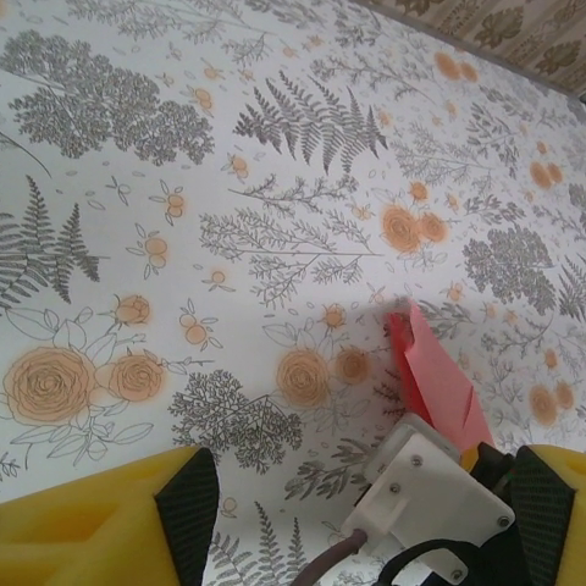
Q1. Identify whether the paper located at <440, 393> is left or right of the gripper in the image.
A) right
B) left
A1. A

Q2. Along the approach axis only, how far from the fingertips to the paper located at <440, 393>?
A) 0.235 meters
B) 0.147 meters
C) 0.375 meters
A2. A

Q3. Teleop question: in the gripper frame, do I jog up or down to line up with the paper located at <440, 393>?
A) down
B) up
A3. A

